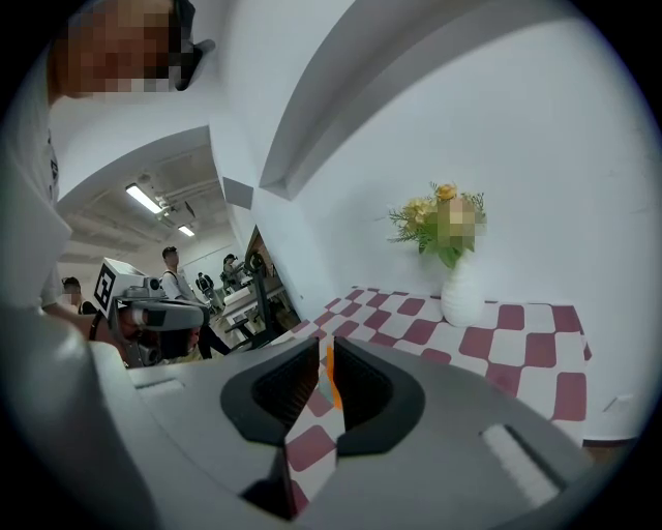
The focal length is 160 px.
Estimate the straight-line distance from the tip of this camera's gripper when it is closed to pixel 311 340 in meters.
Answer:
0.008

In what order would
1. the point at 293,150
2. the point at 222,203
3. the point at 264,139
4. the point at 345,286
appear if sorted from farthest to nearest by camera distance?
the point at 222,203 > the point at 345,286 > the point at 293,150 > the point at 264,139

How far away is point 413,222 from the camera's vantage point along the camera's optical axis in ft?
0.89

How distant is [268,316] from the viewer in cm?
98.8

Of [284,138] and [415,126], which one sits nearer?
[415,126]

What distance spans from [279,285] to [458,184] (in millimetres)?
1605

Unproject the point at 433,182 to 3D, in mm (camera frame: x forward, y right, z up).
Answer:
(312, 246, 191)

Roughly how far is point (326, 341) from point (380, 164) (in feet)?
1.84

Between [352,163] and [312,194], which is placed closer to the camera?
[352,163]

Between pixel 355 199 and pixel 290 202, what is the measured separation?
54.0 cm

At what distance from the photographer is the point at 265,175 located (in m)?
0.74

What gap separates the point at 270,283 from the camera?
5.887 ft

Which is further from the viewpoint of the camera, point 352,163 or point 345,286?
point 345,286

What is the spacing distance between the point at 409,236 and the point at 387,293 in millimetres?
349

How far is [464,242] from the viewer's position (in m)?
0.23

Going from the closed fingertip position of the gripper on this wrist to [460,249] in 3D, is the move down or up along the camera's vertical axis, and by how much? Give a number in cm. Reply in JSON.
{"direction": "up", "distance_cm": 7.5}

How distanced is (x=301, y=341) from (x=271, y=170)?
0.86 m

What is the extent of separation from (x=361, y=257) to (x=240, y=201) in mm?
1010

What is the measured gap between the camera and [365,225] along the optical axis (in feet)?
1.81

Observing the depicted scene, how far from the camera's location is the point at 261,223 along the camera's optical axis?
100.9 cm

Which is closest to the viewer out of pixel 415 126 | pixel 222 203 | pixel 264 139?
pixel 415 126

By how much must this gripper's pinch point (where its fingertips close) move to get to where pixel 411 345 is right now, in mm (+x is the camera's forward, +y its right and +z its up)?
(216, 197, -144)

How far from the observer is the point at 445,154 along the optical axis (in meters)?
0.26

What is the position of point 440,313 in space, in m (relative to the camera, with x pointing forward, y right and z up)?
(0.369, 0.300, -0.140)

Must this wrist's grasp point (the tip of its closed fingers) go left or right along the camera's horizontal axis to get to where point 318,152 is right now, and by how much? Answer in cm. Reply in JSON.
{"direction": "left", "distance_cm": 4.7}

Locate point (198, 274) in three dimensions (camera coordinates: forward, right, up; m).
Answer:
(4.579, -4.735, -0.443)

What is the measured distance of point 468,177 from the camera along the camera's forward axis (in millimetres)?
246
